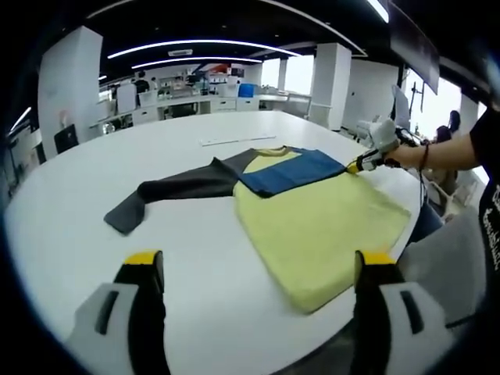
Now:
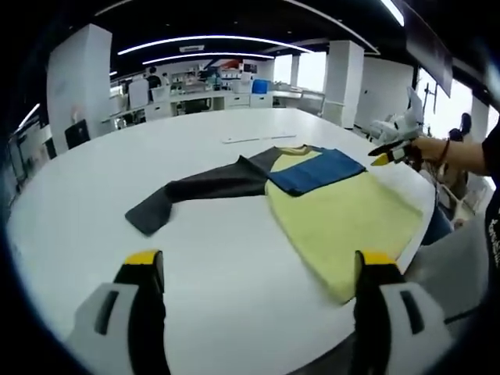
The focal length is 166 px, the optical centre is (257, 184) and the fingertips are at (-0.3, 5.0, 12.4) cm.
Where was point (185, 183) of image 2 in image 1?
[157, 184]
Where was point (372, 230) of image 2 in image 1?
[349, 232]
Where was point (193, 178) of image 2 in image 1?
[166, 179]
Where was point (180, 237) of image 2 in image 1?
[153, 236]
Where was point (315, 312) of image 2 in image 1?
[282, 321]
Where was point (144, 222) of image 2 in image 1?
[122, 221]
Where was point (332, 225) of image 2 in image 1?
[303, 226]
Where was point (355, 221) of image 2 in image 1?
[330, 222]
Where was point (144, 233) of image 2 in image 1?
[122, 232]
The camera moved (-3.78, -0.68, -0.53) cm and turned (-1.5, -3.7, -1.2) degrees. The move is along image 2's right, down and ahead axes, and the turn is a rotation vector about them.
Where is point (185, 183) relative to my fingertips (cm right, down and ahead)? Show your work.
Same point in image 1: (157, 184)
Lens distortion: too large to triangulate
Depth by eye: about 29.6 cm
Right of the camera: about -13.7 cm
Down from the camera: about -0.1 cm
From the fingertips = (right, down, depth) - fingertips = (-13.7, -0.1, 29.6) - (-0.3, 5.0, 12.4) = (-13.4, -5.1, 17.2) cm
Is that point where the fingertips would close? no
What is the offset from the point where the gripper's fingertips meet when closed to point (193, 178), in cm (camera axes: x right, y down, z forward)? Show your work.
Same point in image 1: (166, 179)
Lens distortion: too large to triangulate
Depth by eye: about 31.1 cm
Right of the camera: about -12.7 cm
Down from the camera: about -1.2 cm
From the fingertips = (right, down, depth) - fingertips = (-12.7, -1.2, 31.1) - (-0.3, 5.0, 12.4) = (-12.4, -6.2, 18.7) cm
Is that point where the fingertips would close? no
